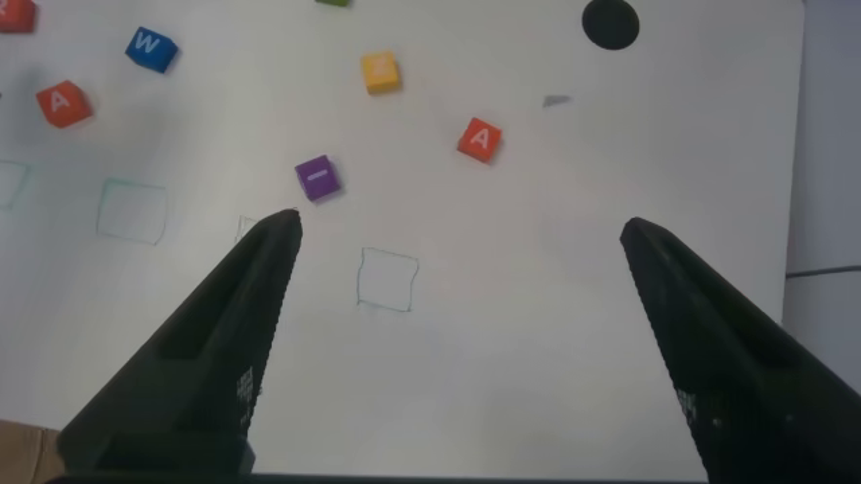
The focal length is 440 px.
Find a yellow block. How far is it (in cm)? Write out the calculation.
Pixel: (378, 62)
Edges: (376, 54), (385, 92)
Apparent size = √((385 − 376)² + (92 − 54)²) = 39 px
True size ≈ 3.4 cm
Depth = focal length × true size ÷ apparent size = 440 × 3.4 ÷ 39 = 38.4 cm
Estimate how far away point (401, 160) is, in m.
0.398
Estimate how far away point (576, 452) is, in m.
0.369
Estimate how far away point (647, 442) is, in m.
0.374
